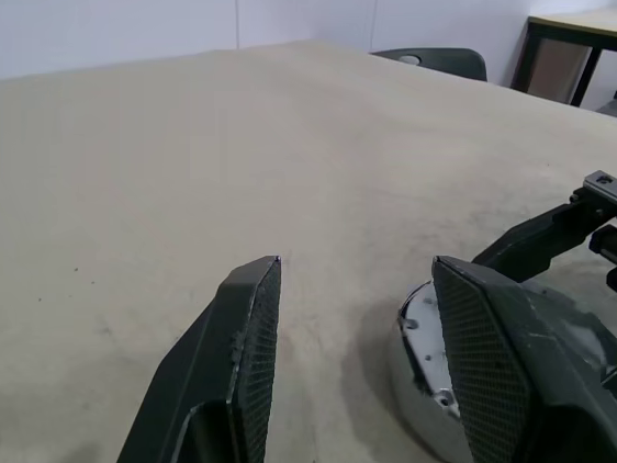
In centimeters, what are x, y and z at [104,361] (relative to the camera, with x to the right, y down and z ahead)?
(-9.1, 5.9, 19.4)

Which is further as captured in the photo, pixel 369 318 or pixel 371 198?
pixel 371 198

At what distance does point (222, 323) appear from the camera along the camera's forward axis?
7.2 centimetres

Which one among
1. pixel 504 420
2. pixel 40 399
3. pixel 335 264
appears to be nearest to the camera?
pixel 504 420

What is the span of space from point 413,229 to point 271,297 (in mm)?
224

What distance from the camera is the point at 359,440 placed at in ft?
0.553

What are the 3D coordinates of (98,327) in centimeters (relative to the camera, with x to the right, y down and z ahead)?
(-10.2, 4.7, 21.1)

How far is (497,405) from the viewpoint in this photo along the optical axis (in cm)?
6.9

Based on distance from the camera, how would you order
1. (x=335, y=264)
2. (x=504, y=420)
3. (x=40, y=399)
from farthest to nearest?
(x=335, y=264)
(x=40, y=399)
(x=504, y=420)

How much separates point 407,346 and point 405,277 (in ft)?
0.287

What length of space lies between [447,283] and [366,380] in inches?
4.30

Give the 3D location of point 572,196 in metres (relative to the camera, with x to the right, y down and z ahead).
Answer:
(0.122, -0.016, 0.196)

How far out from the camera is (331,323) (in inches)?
8.70

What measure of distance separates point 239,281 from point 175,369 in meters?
0.022

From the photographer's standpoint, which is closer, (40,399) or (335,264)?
(40,399)

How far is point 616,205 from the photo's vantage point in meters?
0.176

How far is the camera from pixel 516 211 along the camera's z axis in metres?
0.339

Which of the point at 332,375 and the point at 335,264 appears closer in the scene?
the point at 332,375

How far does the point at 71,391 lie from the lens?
0.593 feet

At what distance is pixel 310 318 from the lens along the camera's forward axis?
0.223 meters

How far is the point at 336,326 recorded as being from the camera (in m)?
0.220

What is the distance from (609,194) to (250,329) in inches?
6.93

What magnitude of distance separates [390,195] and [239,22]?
23.77 inches
